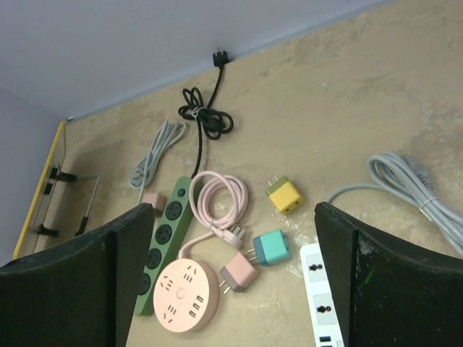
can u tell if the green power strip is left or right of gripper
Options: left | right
left
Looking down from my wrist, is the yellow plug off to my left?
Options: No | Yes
No
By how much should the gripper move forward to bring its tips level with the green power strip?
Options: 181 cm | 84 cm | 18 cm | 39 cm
18 cm
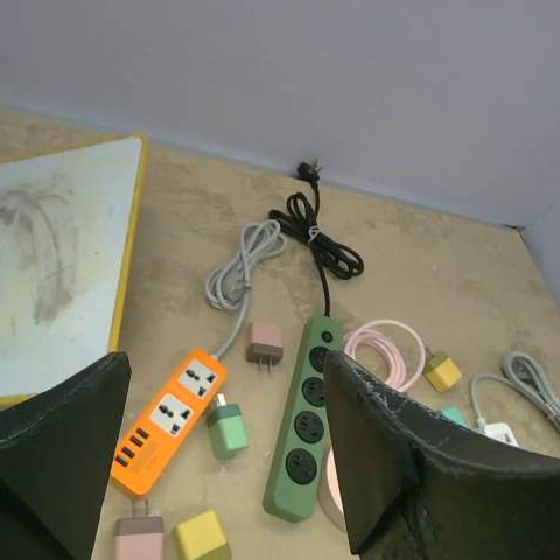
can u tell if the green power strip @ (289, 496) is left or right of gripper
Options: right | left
right
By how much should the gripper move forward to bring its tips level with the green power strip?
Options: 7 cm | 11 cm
7 cm
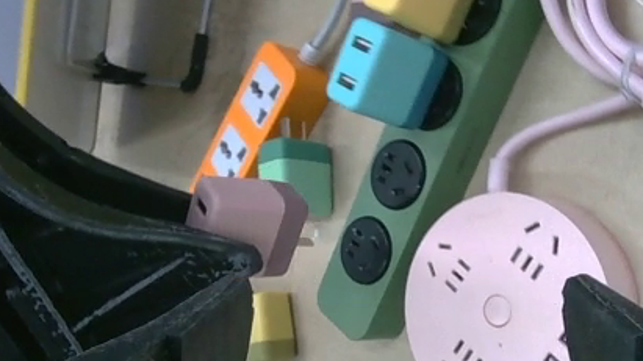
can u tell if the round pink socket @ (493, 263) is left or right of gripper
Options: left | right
right
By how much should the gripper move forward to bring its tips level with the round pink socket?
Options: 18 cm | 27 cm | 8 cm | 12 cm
8 cm
